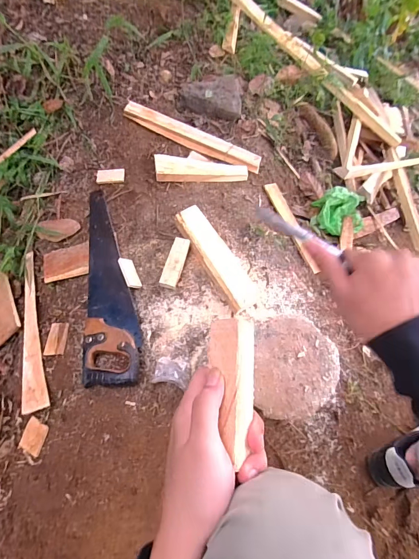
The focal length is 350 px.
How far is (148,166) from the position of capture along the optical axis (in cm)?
95.5

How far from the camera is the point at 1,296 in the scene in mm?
881

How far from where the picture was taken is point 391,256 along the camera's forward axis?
32.5 centimetres

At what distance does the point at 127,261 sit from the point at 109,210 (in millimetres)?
169

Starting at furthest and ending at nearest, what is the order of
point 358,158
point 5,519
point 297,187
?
point 358,158 → point 297,187 → point 5,519

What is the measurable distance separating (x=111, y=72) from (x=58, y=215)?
44.8cm

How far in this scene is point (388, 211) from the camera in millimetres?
1254

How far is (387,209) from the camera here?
125.8 cm

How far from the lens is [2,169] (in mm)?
946

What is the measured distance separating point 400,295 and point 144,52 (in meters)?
1.090

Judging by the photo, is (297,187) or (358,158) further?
(358,158)

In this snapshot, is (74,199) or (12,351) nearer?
(12,351)

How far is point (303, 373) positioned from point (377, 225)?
0.790 metres

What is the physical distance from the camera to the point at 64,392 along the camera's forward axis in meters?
0.728

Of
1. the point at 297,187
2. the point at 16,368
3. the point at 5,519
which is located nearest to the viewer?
the point at 5,519

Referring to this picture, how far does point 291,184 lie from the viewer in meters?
1.146

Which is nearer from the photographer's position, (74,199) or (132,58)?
(74,199)

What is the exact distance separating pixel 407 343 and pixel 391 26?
2146 millimetres

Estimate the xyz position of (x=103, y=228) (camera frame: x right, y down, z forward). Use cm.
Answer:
(-26.2, -12.5, 87.5)

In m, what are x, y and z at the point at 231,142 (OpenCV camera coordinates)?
(0.064, -0.398, 1.029)

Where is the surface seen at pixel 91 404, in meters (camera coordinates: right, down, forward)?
(-0.233, 0.247, 0.701)

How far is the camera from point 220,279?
0.778 meters

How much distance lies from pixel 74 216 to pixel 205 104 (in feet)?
1.583
